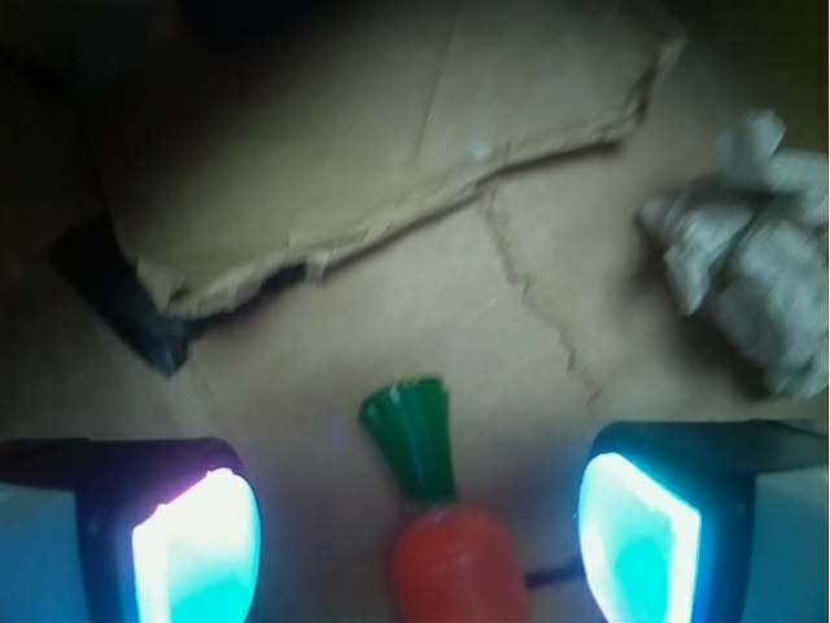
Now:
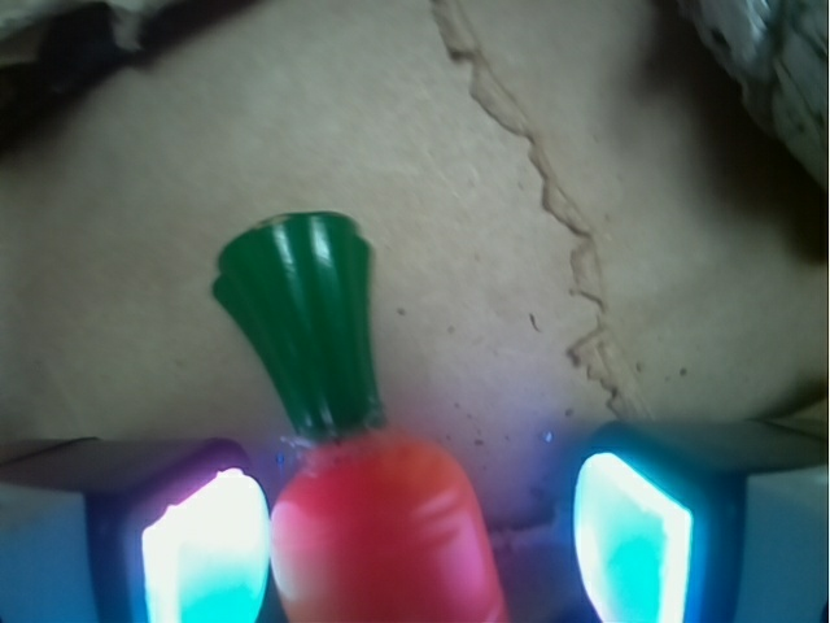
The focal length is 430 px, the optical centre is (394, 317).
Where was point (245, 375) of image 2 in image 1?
[384, 473]
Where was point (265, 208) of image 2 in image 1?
[396, 370]
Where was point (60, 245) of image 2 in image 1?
[263, 389]
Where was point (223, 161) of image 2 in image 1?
[370, 341]
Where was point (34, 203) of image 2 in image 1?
[244, 361]
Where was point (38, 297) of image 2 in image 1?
[247, 422]
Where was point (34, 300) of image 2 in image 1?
[244, 423]
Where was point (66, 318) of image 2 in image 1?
[267, 435]
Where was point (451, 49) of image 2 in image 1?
[511, 275]
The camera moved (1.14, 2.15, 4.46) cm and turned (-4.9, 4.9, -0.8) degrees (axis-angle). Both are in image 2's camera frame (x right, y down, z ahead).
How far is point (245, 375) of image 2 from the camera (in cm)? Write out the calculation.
Same point in image 1: (384, 473)
Lens distortion: small
With the camera's turn undone = (384, 473) rotated by (4.9, -4.9, 0.8) degrees = (346, 433)
Disparity in x = 346 − 245 = 101 px
Pixels from centre = 346 − 394 = -48 px
Depth = (focal length × move right − pixels from centre × move ahead) / disparity = (430 × 1.14 − (-48) × 4.46) / 101 = (490.2 − (-214.08)) / 101 = 704.28 / 101 = 7.0 cm
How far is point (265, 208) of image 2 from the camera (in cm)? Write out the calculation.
Same point in image 1: (396, 370)
Lens distortion: small
With the camera's turn undone = (396, 370) rotated by (4.9, -4.9, 0.8) degrees = (359, 333)
Disparity in y = 333 − 208 = 125 px
Pixels from centre = 333 − 317 = 16 px
Depth = (focal length × move down − pixels from centre × move ahead) / disparity = (430 × 2.15 − 16 × 4.46) / 125 = (924.5 − 71.36) / 125 = 853.14 / 125 = 6.8 cm
